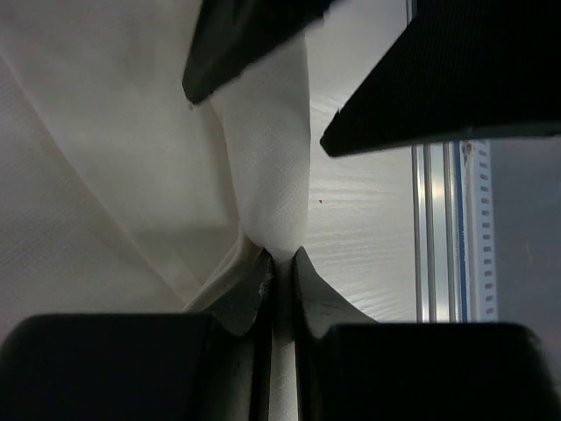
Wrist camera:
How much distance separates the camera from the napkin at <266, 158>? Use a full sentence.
The distance from the camera to the napkin at <266, 158> is 5.4in.
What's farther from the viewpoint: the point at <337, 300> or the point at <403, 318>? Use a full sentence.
Of the two, the point at <337, 300> and the point at <403, 318>, the farther is the point at <403, 318>.
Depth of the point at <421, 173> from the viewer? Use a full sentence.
The point at <421, 173> has a depth from the camera of 9.8in.
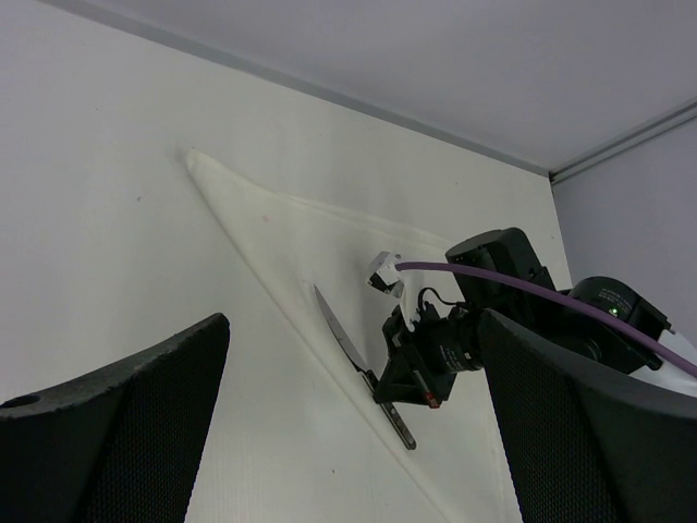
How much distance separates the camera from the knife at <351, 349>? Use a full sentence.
The distance from the camera to the knife at <351, 349> is 20.6in.
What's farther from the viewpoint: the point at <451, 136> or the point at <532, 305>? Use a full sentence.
Of the two, the point at <451, 136> and the point at <532, 305>, the farther is the point at <451, 136>.
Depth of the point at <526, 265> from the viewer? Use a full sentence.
The point at <526, 265> has a depth from the camera of 14.5in.
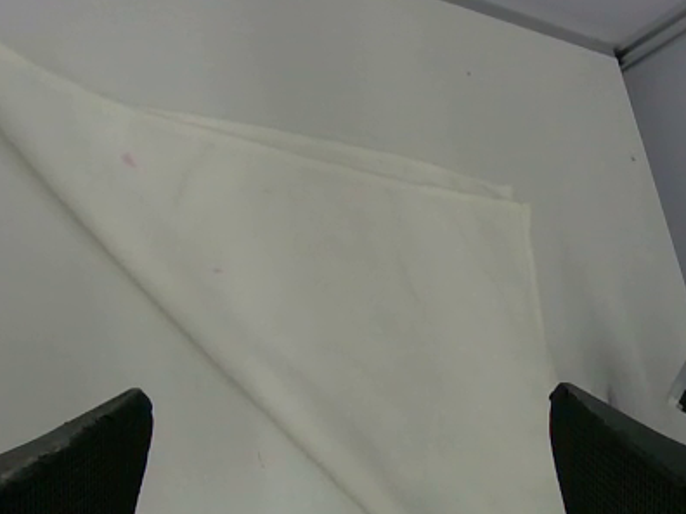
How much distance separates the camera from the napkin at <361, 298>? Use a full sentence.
The distance from the camera to the napkin at <361, 298> is 19.6in.
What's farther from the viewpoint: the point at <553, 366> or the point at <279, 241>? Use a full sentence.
Of the two, the point at <553, 366> and the point at <279, 241>, the farther is the point at <553, 366>.
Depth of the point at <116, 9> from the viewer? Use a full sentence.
The point at <116, 9> has a depth from the camera of 18.4in.
